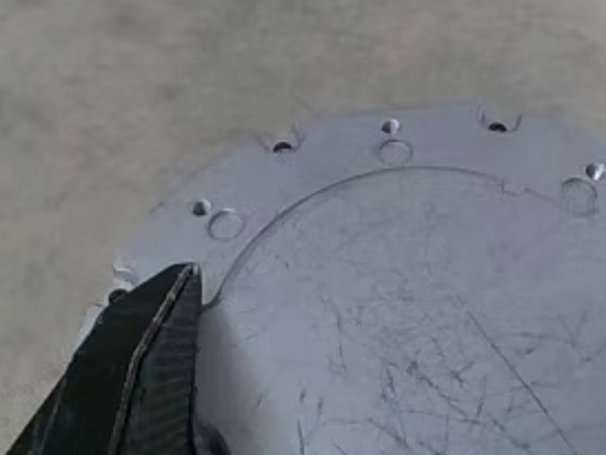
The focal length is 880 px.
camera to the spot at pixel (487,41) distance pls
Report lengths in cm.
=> In camera coordinates, the spot at pixel (487,41) has a depth of 18.2 cm.
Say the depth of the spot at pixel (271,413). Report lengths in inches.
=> Along the camera's viewing axis, the spot at pixel (271,413) is 3.9 in out.
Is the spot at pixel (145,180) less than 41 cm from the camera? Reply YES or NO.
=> YES
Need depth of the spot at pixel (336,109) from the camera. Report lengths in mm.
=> Relative to the camera, the spot at pixel (336,109) sits at a depth of 173 mm.
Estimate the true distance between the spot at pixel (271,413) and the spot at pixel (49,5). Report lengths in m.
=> The Euclidean distance from the spot at pixel (271,413) to the spot at pixel (49,5) measures 0.128 m.
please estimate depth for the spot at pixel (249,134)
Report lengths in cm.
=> The spot at pixel (249,134) is at a depth of 17.0 cm.
